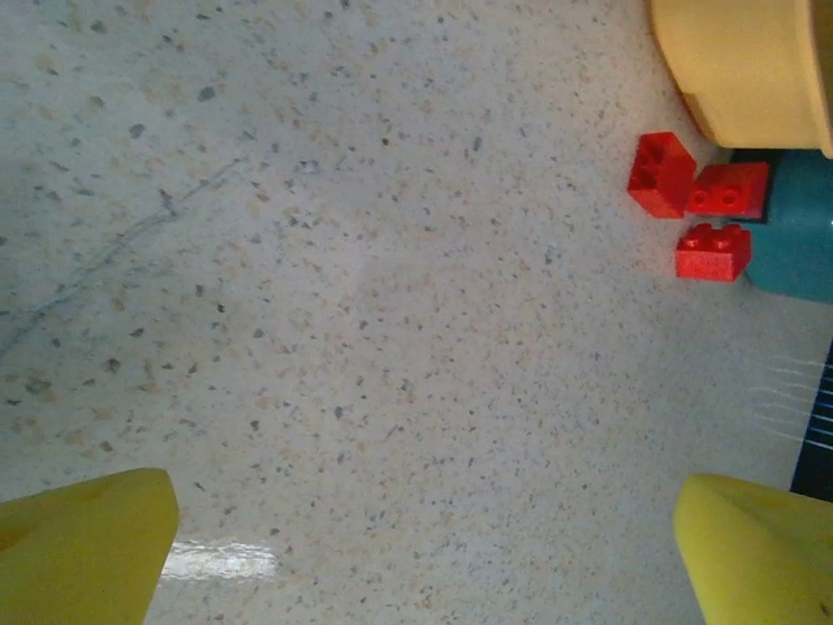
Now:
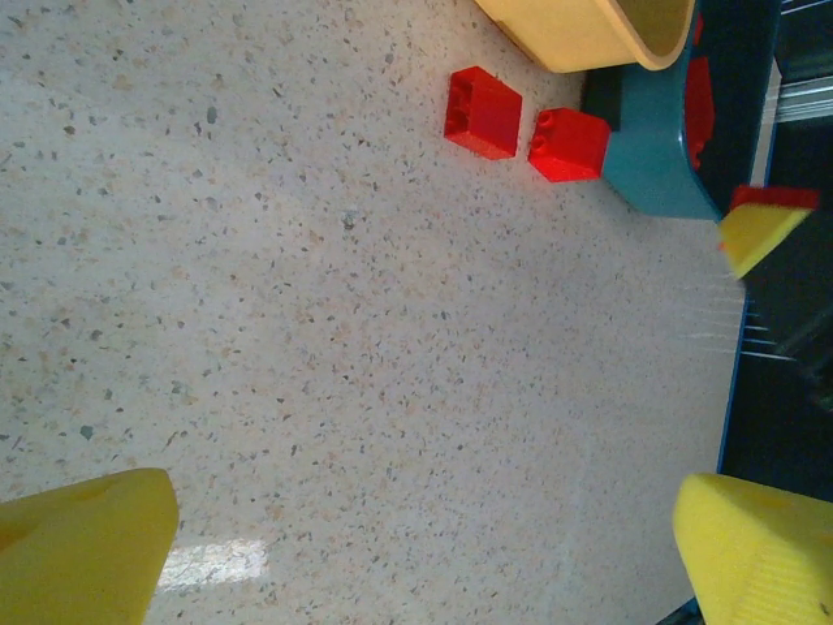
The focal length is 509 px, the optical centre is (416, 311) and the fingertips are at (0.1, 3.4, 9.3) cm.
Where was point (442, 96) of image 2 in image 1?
[632, 154]
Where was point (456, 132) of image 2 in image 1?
[640, 188]
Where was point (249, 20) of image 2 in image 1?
[516, 66]
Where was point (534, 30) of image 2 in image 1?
[721, 106]
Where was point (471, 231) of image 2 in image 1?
[630, 281]
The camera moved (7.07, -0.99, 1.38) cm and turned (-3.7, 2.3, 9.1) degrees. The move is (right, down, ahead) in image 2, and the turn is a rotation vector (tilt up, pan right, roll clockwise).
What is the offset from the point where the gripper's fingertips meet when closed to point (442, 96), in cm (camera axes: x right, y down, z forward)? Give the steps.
Match in image 1: (632, 154)
Lens distortion: small
Corrected for the turn = (632, 154) rotated by (3.7, -2.3, -9.1) degrees = (583, 89)
Shift in x = 583 − 442 = 141 px
Pixels from centre = 583 − 416 = 167 px
Depth = (focal length × move right − pixels from centre × move ahead) / shift = (509 × 7.07 − 167 × 1.38) / 141 = (3598.63 − 230.46) / 141 = 3368.17 / 141 = 23.9 cm
Right of the camera = (x − centre x) × depth / focal length = (442 − 416) × 23.9 / 509 = 1.2 cm
Down from the camera = (y − centre y) × depth / focal length = (96 − 311) × 23.9 / 509 = -10.1 cm
From the fingertips = (right, down, depth) − fingertips = (1.2, -10.1, 23.9) − (0.1, 3.4, 9.3) = (1.1, -13.5, 14.6) cm
Is that point where the fingertips would close? no
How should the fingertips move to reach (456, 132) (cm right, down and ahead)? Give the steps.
Match in image 1: (640, 188)
Lens distortion: small
Corrected for the turn = (640, 188) rotated by (3.7, -2.3, -9.1) degrees = (595, 122)
Shift in x = 595 − 456 = 139 px
Pixels from centre = 595 − 416 = 179 px
Depth = (focal length × move right − pixels from centre × move ahead) / shift = (509 × 7.07 − 179 × 1.38) / 139 = (3598.63 − 247.02) / 139 = 3351.61 / 139 = 24.1 cm
Right of the camera = (x − centre x) × depth / focal length = (456 − 416) × 24.1 / 509 = 1.9 cm
Down from the camera = (y − centre y) × depth / focal length = (132 − 311) × 24.1 / 509 = -8.5 cm
From the fingertips = (right, down, depth) − fingertips = (1.9, -8.5, 24.1) − (0.1, 3.4, 9.3) = (1.8, -11.9, 14.8) cm
Is that point where the fingertips would close? no
